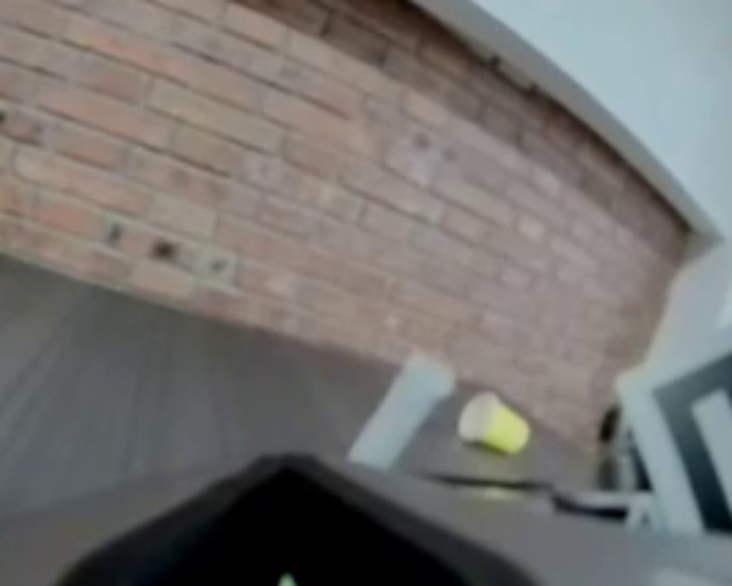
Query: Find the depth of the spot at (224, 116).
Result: approximately 0.582 meters
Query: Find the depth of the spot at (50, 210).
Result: approximately 0.503 meters
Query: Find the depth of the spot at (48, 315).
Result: approximately 0.391 meters
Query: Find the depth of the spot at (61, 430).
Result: approximately 0.248 meters
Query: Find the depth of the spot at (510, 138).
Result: approximately 0.826 meters
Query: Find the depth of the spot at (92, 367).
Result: approximately 0.347 meters
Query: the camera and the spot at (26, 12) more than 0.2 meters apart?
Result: yes
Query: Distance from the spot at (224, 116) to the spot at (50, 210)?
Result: approximately 0.311 meters
